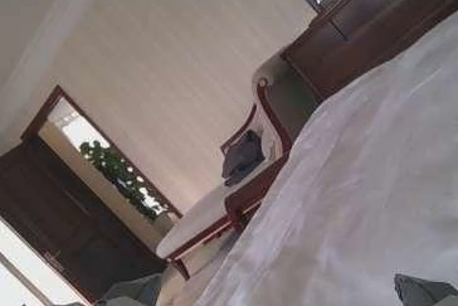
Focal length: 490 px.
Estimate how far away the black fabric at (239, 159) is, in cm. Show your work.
Actual size ≈ 39.1 cm
Edge pixels: (223, 176), (259, 140)
Apparent size = √((259 − 223)² + (176 − 140)²) = 51 px
Depth = focal length × actual size ÷ apparent size = 490 × 39.1 ÷ 51 = 375.7 cm
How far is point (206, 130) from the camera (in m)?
4.329
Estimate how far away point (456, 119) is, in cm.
68.9
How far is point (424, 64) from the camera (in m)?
1.061
